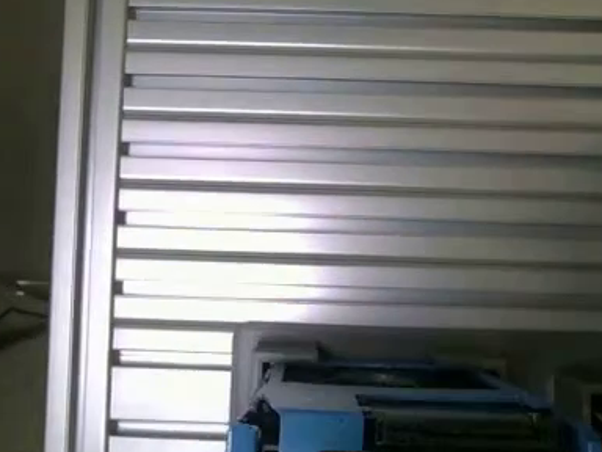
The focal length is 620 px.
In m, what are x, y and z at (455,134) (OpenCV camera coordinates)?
(0.088, -0.052, 0.352)

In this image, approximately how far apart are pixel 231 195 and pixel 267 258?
0.041m

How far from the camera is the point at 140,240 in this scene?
35.4cm

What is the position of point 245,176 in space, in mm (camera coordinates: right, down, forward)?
(-32, -28, 354)

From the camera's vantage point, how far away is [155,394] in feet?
1.142

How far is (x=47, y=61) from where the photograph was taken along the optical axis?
3.939 ft

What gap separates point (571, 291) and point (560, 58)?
0.133 metres

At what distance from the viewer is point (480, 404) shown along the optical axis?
0.215 metres

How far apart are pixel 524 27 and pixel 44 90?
1.061 m

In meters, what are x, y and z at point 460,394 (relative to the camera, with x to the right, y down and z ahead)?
(0.060, 0.063, 0.231)

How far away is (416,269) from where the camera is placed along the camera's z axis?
1.142 feet

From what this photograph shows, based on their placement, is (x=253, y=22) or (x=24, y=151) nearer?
(x=253, y=22)

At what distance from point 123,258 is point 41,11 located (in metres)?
1.048

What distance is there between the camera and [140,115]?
0.360m

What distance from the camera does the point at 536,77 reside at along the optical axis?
13.89 inches

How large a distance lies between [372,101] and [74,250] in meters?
0.191

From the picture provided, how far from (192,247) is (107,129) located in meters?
0.085

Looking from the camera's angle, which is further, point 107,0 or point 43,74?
point 43,74

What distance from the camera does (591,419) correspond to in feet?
0.987

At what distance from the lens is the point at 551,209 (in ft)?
1.143
